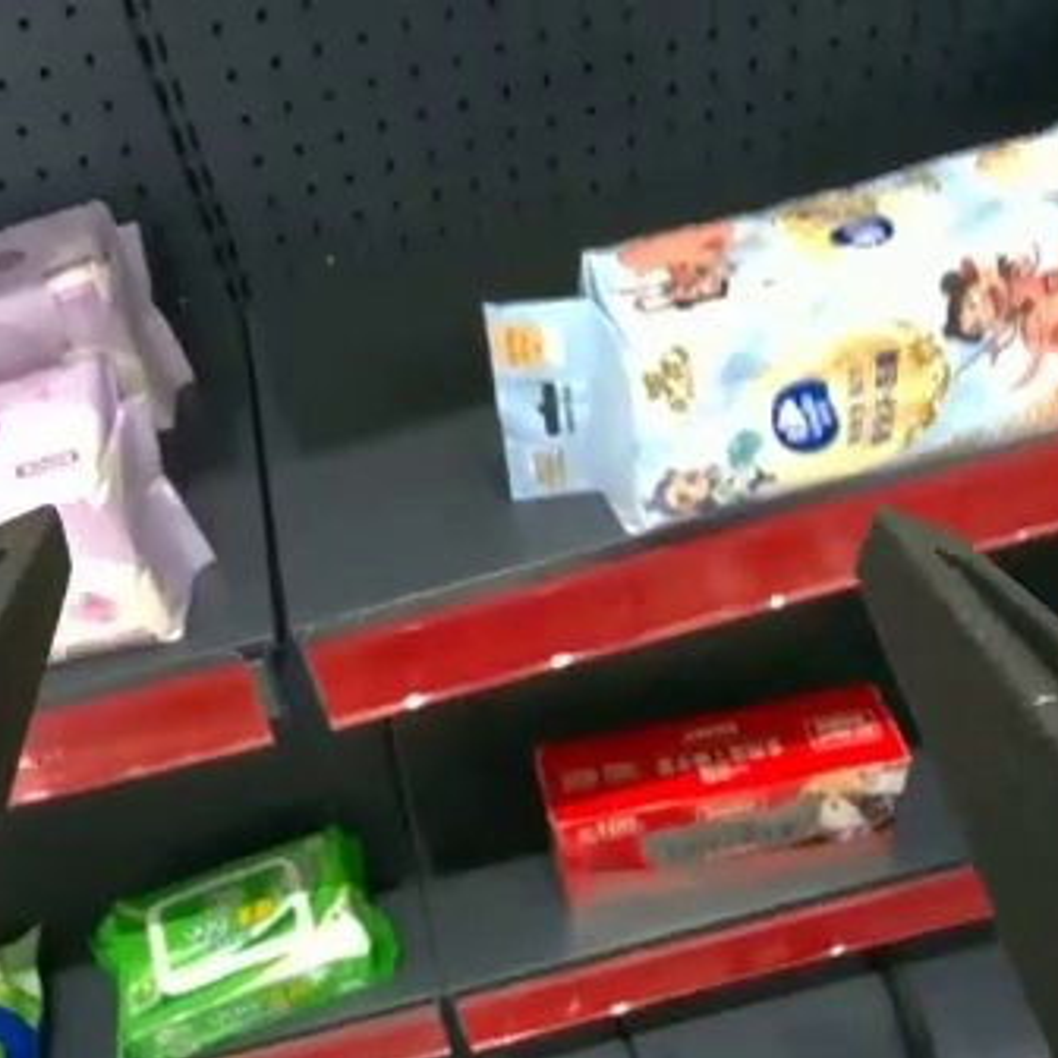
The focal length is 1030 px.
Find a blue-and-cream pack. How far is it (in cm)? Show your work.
Location: (873, 325)
Opposite edges: (806, 199), (873, 468)
Size in pixels = sqrt((873 - 806)^2 + (468 - 199)^2) = 277 px
Actual size ≈ 11.3 cm
Distance = focal length * actual size / size in pixels = 1030 * 11.3 / 277 = 42.0 cm
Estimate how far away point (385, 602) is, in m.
0.452
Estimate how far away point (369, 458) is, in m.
0.533
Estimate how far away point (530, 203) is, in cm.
65.1
